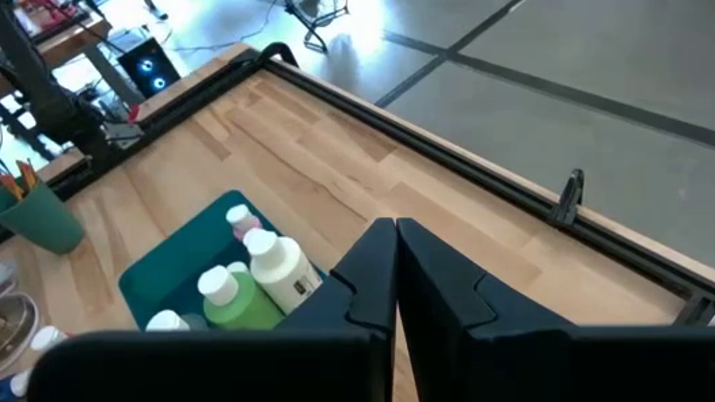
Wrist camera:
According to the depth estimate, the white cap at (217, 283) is 37 cm from the camera.
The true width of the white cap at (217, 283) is 3 cm.
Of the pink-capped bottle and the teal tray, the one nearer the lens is the pink-capped bottle.
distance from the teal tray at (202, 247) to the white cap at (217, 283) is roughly 25 cm
